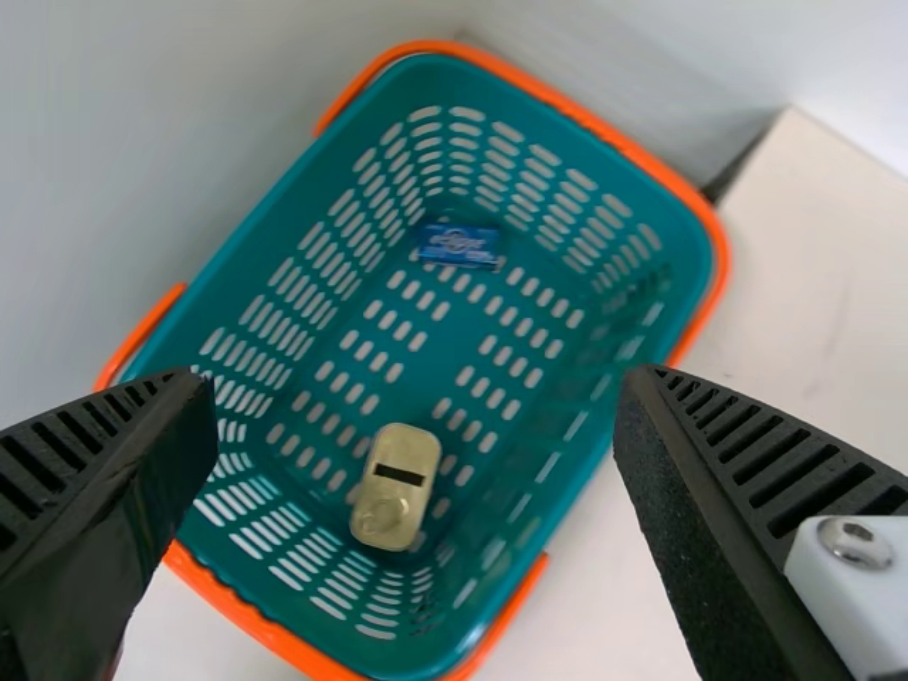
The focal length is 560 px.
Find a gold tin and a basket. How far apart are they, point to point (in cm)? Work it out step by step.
Gold tin: pixel (396, 488), depth ≈ 45.6 cm
Basket: pixel (305, 199), depth ≈ 36.9 cm
Gap across the image ≈ 22.4 cm
Depth gap = 45.6 − 36.9 = 8.7 cm
Distance = √(gap across the image² + depth gap²) = √(22.4² + 8.7²) = 24.0 cm
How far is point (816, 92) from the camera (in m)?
0.42
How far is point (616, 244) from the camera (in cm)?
45.1
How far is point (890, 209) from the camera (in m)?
0.43
